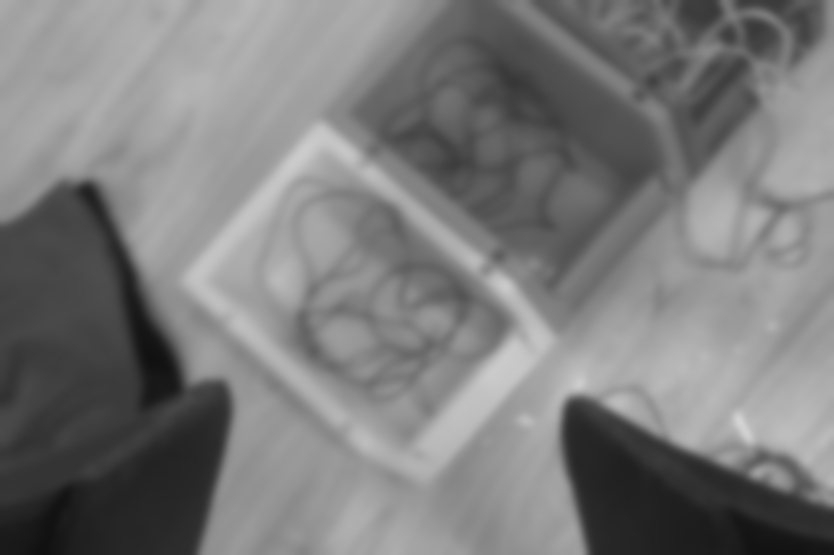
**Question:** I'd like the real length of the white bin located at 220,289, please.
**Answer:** 18.3 cm

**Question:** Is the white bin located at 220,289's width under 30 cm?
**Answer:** yes

